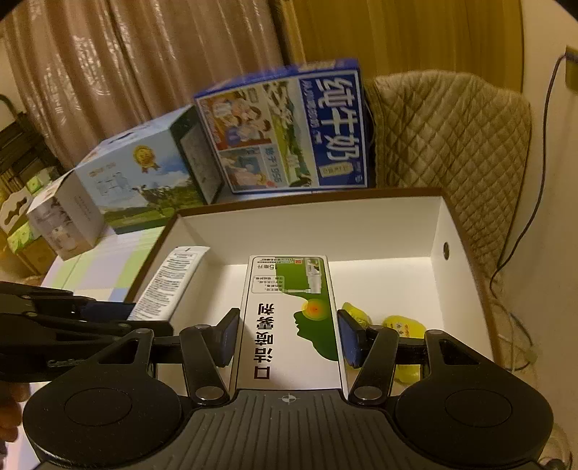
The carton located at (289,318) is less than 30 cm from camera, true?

yes

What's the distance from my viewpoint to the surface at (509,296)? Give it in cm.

The surface at (509,296) sits about 56.1 cm away.

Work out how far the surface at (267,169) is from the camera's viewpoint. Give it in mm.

Approximately 491 mm.

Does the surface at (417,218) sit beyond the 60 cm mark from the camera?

no

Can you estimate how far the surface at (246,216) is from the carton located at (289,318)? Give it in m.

The distance is about 0.222 m.

